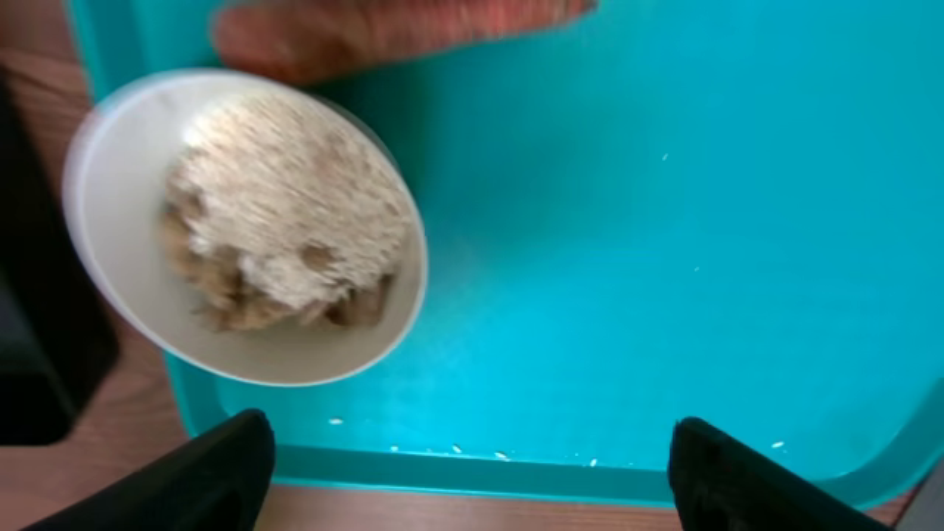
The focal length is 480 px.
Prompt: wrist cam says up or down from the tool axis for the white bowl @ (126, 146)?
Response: Up.

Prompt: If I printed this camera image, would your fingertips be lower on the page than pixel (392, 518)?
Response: No.

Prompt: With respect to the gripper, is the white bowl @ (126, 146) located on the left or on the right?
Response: Left.

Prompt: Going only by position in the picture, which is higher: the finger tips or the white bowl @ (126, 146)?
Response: The white bowl @ (126, 146).

